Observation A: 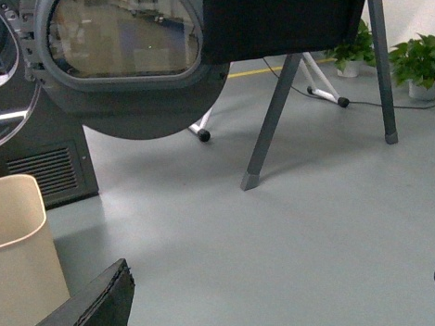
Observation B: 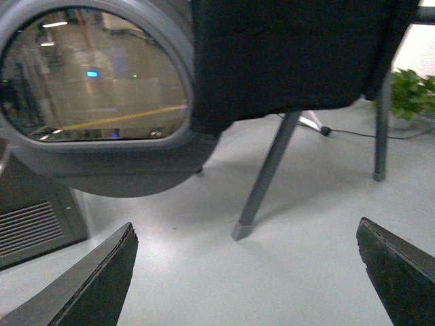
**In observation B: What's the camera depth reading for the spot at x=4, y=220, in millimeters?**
Approximately 733 mm.

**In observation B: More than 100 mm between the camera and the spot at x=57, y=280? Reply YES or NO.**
NO

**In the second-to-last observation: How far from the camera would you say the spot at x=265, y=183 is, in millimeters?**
1216 mm.

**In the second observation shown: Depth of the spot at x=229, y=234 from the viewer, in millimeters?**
The camera is 873 mm from the spot at x=229, y=234.

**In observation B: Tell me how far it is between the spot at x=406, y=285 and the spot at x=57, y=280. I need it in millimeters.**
Best guess: 95 mm.

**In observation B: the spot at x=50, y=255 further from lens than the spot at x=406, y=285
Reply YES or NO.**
YES

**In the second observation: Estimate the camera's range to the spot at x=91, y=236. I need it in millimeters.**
I'd estimate 905 mm.

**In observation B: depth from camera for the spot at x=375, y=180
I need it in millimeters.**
Depth: 1150 mm.

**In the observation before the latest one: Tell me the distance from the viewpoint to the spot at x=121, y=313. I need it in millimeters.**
It's about 92 mm away.

